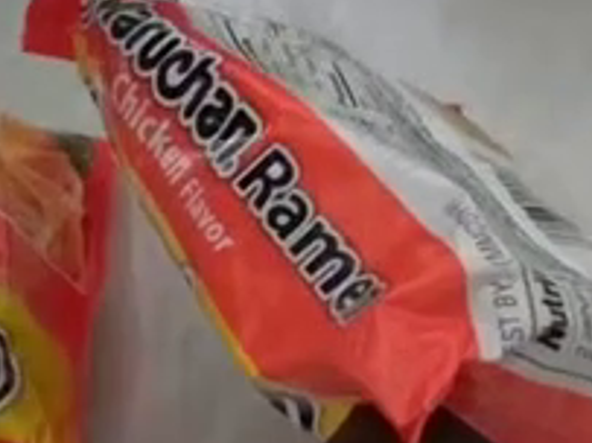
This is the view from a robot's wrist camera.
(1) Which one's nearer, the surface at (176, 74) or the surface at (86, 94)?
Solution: The surface at (176, 74).
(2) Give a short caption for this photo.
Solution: Instant noodle packet up close
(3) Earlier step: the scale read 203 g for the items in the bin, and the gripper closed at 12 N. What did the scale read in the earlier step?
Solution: The scale read 203 g.
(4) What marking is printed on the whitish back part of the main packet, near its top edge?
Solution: A barcode
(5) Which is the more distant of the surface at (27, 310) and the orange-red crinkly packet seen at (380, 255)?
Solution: The surface at (27, 310).
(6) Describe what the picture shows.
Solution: A red packet of Maruchan chicken flavor ramen lies at an angle on a pale surface, with part of another red and yellow packet at the left and dark gripper tips at the bottom edge.
